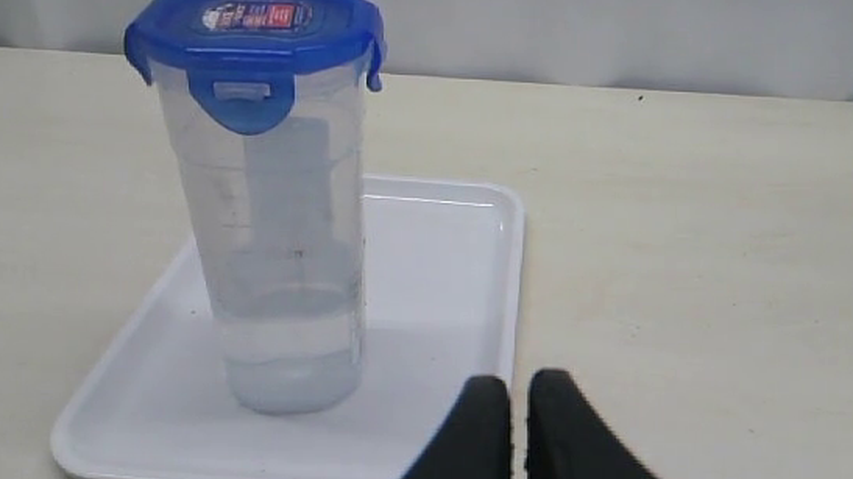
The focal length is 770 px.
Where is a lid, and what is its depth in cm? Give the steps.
Position in the image: (231, 30)
Endpoints: (127, 30), (382, 37)
Apparent span = √((382 - 127)² + (37 - 30)²) = 255 px
Physical span ≈ 8.9 cm
Depth = focal length · physical span / apparent span = 770 · 8.9 / 255 = 26.9 cm
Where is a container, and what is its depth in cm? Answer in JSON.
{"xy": [259, 66], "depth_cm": 26.0}
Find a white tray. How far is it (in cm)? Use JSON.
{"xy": [155, 422], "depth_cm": 37.0}
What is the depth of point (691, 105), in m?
0.705
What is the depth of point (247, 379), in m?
0.370
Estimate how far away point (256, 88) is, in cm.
26.7
